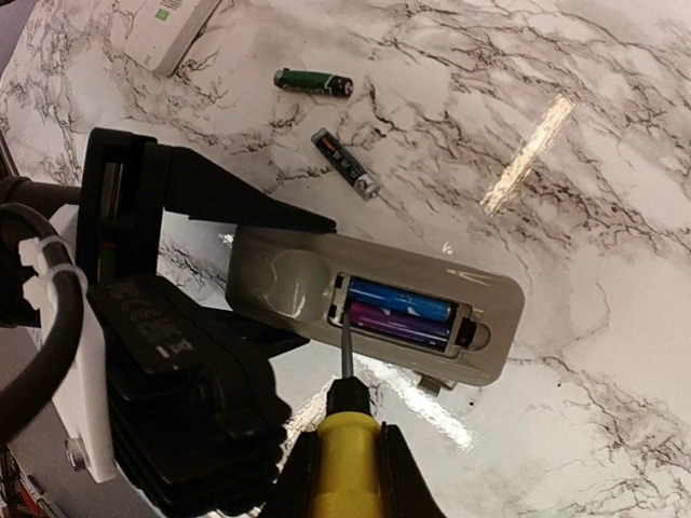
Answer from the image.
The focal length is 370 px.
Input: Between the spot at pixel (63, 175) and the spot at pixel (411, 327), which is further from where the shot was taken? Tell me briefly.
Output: The spot at pixel (63, 175), it's more distant.
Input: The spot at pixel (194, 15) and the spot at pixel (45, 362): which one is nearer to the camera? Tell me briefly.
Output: Looks like the spot at pixel (45, 362).
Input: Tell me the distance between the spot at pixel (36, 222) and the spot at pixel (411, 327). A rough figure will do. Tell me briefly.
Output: Around 133 mm.
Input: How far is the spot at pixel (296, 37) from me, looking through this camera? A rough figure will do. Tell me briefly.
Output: Somewhere near 185 mm.
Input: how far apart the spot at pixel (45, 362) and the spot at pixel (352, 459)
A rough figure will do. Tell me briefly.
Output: Approximately 68 mm.
